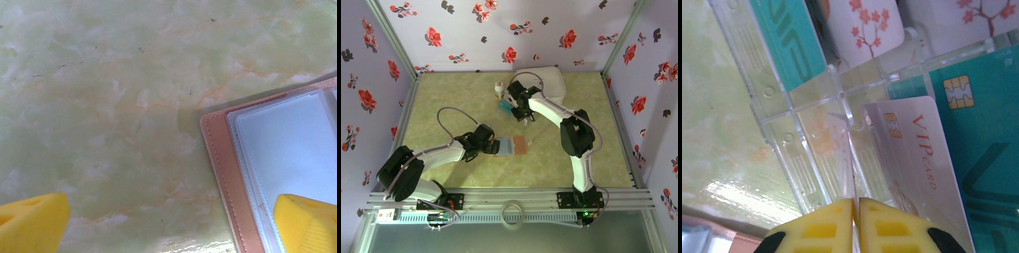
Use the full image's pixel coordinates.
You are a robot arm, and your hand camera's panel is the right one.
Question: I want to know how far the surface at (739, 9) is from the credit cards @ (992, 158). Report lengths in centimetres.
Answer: 17.0 centimetres.

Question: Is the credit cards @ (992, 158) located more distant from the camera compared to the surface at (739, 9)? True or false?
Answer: False.

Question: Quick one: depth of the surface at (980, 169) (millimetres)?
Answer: 76 millimetres.

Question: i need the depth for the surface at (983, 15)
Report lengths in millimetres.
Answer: 57 millimetres.

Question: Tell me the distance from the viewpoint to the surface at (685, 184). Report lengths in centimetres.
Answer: 15.2 centimetres.

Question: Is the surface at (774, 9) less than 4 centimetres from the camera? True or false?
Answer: False.

